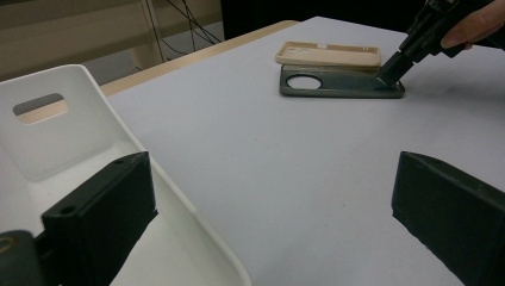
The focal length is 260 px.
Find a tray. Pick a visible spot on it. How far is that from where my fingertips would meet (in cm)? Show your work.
Where the fingertips would meet: pixel (274, 160), depth: about 11.4 cm
Tray: pixel (311, 54), depth: about 46.4 cm
Ahead = object depth - fingertip depth = 46.4 - 11.4 = 35.0 cm
Right of the fingertips: about 9.7 cm
Down from the fingertips: about -16.8 cm
Total distance = sqrt(ahead^2 + right^2 + down^2) = sqrt(35.0^2 + 9.7^2 + (-16.8)^2) = 40.0 cm
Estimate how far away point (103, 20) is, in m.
1.391
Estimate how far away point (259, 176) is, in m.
0.248
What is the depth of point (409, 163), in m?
0.085
